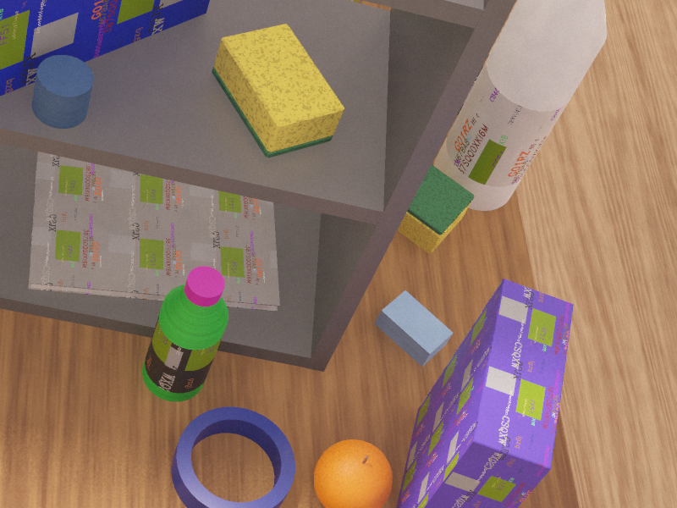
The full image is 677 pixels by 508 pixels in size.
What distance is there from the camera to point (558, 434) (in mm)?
1249

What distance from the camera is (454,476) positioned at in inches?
39.40

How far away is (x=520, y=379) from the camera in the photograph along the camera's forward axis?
39.54 inches

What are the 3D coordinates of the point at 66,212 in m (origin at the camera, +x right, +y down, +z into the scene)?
(-0.243, -0.037, 1.209)

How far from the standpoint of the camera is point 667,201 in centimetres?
283.8

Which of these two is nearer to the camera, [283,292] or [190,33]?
[190,33]

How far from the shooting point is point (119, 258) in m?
1.196

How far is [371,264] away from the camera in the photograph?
1088 millimetres

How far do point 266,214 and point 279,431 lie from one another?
22.9cm

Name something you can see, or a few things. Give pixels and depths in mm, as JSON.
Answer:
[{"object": "bottle", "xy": [186, 336], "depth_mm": 1078}, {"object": "block", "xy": [413, 328], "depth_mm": 1246}]

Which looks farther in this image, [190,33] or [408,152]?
[190,33]

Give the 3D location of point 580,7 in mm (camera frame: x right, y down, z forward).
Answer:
(213, -217, 1190)

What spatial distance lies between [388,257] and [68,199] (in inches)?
12.34

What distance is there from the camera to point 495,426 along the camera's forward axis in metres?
0.973

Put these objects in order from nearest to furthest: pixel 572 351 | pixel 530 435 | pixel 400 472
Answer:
pixel 530 435 → pixel 400 472 → pixel 572 351

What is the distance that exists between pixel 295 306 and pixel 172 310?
17.9 centimetres

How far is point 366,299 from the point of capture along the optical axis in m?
1.279

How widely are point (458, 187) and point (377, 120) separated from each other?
0.271 meters
